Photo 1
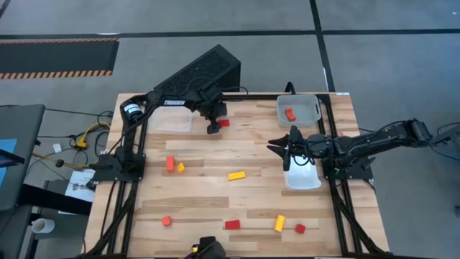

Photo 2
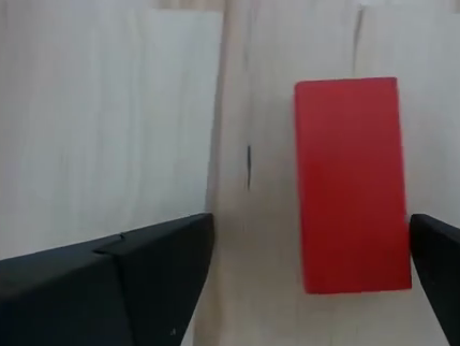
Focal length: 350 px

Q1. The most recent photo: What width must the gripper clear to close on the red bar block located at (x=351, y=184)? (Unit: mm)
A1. 28 millimetres.

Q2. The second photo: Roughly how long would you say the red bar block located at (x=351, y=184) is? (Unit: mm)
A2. 57 millimetres.

